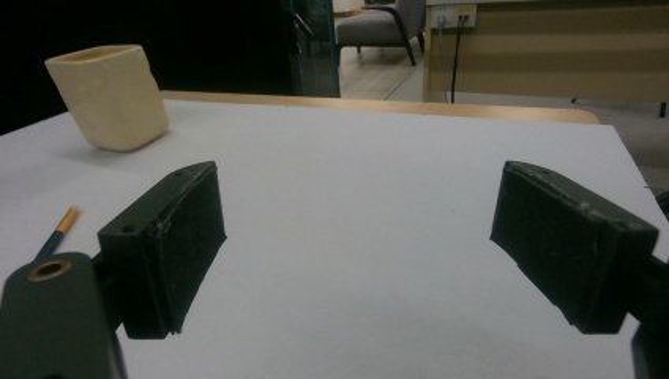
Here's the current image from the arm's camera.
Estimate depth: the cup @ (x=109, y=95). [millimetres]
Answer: 383mm.
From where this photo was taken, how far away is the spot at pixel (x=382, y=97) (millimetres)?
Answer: 2655mm.
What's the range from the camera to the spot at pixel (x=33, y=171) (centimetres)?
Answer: 40cm.
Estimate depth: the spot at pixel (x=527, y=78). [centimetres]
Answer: 141cm.
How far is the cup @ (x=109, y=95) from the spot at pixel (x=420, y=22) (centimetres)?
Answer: 352cm.
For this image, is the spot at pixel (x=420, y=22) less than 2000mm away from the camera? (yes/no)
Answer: No.
